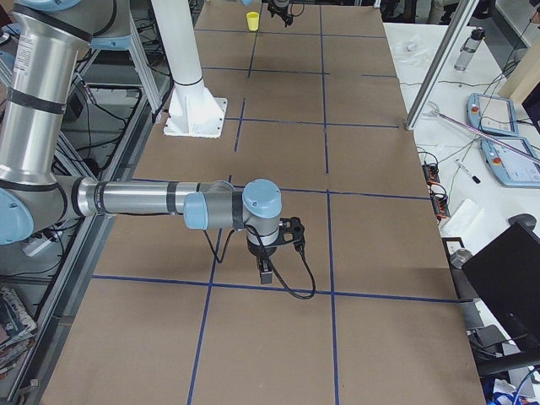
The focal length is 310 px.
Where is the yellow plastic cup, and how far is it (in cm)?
(253, 17), 192.4 cm
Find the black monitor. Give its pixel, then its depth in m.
(504, 272), 0.826 m
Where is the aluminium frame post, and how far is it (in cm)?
(459, 27), 104.6 cm
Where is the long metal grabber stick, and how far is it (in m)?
(433, 109), 1.689 m
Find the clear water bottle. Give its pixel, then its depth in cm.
(471, 44), 180.8 cm
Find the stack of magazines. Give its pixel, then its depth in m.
(18, 328), 1.526 m
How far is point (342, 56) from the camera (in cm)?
179.0
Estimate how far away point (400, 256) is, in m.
1.082
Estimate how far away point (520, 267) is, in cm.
78.0
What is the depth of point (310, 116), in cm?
150.4
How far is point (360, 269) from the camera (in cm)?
105.6
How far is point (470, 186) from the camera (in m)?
1.387
